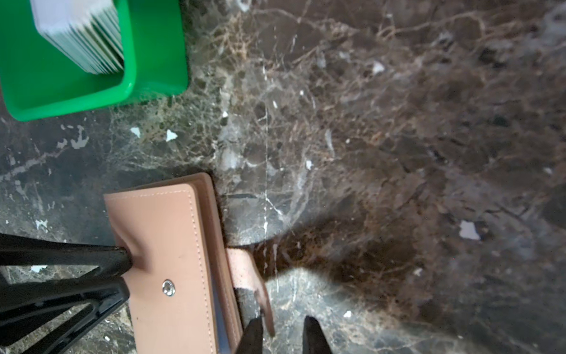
Query: Work out whether the spot at (5, 217) or the credit cards near (77, 17) is the more distant one.
Result: The spot at (5, 217).
Query: Please verify whether the lens is less than 26 centimetres from the spot at (366, 287). Write 1 for yes and 0 for no.
Result: 1
Query: The spot at (25, 258) vs the spot at (109, 1): how much deeper into the scene is the first? I need it in centimetres. No need to be exact. Don't use digits.
Result: Three centimetres.
Query: Please tell me the depth of the spot at (179, 139) as seen from the camera. I need it in centimetres. No need to be exact. Don't use digits.
Result: Fourteen centimetres.
Query: Under 6 centimetres from the camera, the spot at (260, 126)? Write 1 for yes and 0 for no.
Result: 0
Query: What's the camera depth reading for the spot at (453, 202)? I need it in centimetres. No need to be exact. Don't use digits.
Result: Nine centimetres.
Query: Between the spot at (179, 139) and the credit cards near (77, 17), what's the distance? I need it in centimetres. No need to be exact. Don't use digits.
Result: Six centimetres.
